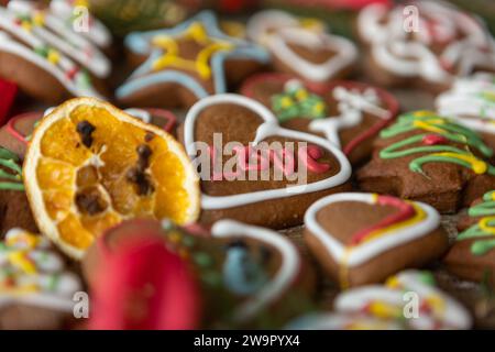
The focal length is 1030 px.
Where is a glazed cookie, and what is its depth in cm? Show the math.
Pixel: (219, 268)
Edge pixels: (91, 246), (309, 286)
Span in the image = sqrt((309 - 91)**2 + (286 - 246)**2) = 222 px
Real span ~ 6.9 cm
Distance from the camera = focal length * real span / span in the image = 1030 * 6.9 / 222 = 32.0 cm
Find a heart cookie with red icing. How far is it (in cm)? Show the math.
Pixel: (259, 163)
Edge pixels: (182, 130), (344, 189)
Span in the image = sqrt((344 - 182)**2 + (189 - 130)**2) = 172 px
Real span ~ 6.2 cm
Distance from the camera = focal length * real span / span in the image = 1030 * 6.2 / 172 = 37.1 cm
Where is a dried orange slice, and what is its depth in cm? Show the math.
Pixel: (103, 173)
Edge pixels: (24, 168), (196, 179)
Span in the image = sqrt((196 - 24)**2 + (179 - 168)**2) = 172 px
Real span ~ 5.8 cm
Distance from the camera = focal length * real span / span in the image = 1030 * 5.8 / 172 = 34.7 cm
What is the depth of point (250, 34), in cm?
47.3
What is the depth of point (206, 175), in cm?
36.2
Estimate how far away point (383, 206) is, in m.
0.348
